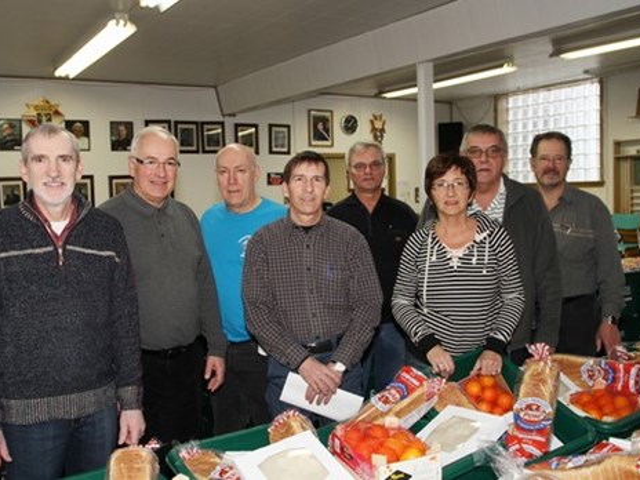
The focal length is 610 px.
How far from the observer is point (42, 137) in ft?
5.97

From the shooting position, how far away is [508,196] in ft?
8.50

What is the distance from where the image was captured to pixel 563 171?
317 cm

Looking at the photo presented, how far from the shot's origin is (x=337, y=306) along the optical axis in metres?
2.29

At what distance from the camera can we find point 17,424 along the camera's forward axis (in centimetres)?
179

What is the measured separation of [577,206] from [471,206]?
96 cm

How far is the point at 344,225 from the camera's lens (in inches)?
93.3

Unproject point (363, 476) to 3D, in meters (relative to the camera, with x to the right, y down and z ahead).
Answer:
(0.09, 0.48, 1.24)

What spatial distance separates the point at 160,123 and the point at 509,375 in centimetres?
882

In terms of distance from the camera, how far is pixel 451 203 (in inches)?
86.6

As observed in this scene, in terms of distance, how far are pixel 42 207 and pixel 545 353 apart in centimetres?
157

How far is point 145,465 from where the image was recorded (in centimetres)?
127

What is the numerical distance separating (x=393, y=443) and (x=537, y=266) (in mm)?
1512

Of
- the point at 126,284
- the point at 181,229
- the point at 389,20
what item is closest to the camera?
the point at 126,284

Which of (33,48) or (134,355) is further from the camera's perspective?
(33,48)

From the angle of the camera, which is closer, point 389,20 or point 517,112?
point 389,20

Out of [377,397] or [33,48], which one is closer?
[377,397]

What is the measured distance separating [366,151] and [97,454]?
6.28 ft

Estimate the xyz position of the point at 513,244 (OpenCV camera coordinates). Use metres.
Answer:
(0.79, 0.02, 2.52)

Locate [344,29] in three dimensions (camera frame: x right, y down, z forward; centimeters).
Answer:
(26, -233, 672)

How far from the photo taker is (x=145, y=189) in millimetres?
2418

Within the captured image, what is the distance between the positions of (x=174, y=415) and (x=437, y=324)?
1.16 metres

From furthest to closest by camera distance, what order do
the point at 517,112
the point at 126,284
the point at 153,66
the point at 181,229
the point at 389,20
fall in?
the point at 517,112 → the point at 153,66 → the point at 389,20 → the point at 181,229 → the point at 126,284
